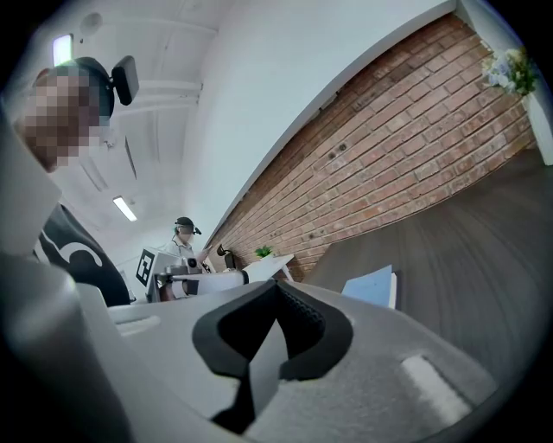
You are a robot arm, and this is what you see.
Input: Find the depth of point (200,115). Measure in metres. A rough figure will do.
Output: about 1.14 metres
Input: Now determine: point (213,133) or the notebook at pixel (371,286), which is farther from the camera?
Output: point (213,133)
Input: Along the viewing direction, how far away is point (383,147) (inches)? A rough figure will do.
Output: about 17 inches
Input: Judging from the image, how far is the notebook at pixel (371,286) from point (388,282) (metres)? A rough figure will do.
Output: about 0.04 metres
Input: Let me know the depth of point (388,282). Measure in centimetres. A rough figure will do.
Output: about 25 centimetres
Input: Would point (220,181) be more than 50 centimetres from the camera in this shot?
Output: yes
